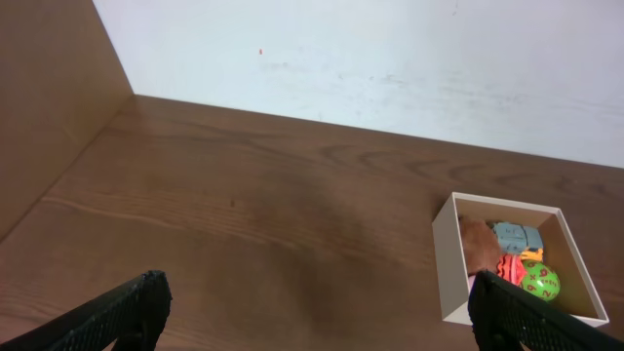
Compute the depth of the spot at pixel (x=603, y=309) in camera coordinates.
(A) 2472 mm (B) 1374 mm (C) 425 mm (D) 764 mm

C

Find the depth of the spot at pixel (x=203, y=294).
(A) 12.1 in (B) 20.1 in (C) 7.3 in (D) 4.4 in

B

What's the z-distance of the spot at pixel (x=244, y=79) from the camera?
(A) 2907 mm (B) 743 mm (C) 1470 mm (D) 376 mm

B

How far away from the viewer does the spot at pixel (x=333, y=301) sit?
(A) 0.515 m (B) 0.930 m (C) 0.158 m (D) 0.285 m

A

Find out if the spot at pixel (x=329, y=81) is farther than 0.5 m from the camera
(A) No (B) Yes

B

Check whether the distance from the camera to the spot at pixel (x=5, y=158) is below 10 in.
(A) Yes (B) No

B

